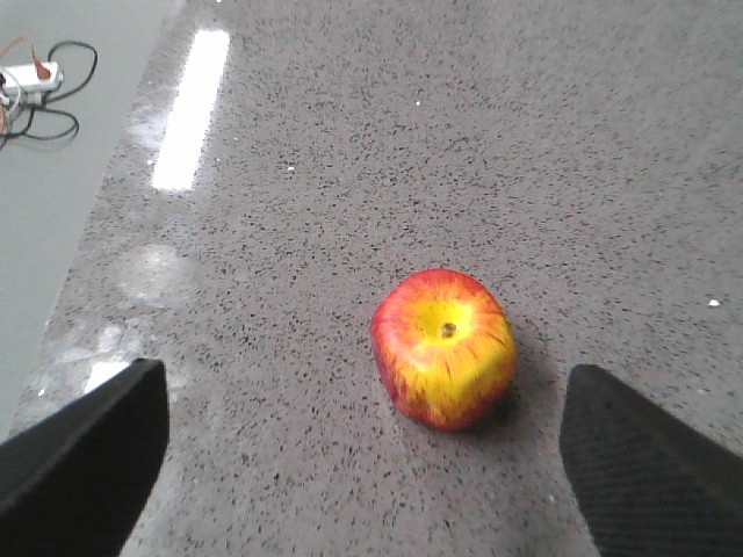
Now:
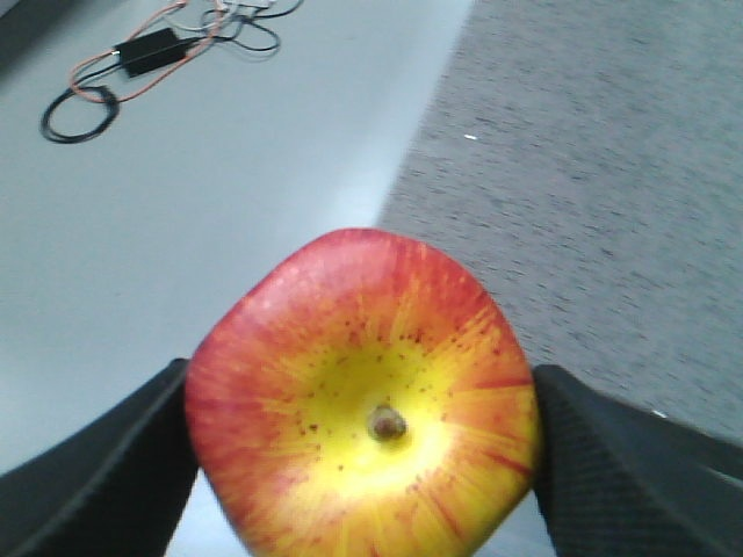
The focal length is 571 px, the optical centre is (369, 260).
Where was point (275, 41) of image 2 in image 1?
[73, 122]
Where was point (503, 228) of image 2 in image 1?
hidden
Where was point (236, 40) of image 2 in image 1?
[28, 132]
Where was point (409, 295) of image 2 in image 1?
moved
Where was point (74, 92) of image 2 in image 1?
out of view
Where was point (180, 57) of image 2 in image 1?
out of view
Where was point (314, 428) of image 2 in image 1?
moved
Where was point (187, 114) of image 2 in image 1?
out of view
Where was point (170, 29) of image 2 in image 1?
out of view
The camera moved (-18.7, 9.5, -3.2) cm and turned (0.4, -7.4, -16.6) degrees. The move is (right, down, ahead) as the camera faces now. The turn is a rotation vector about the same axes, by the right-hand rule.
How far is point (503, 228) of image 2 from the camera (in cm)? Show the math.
Match in image 1: hidden, so can't triangulate
Estimated depth ≈ 34.4 cm
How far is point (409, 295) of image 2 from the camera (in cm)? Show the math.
Match in image 1: it moved, so can't triangulate
Estimated depth ≈ 10.6 cm
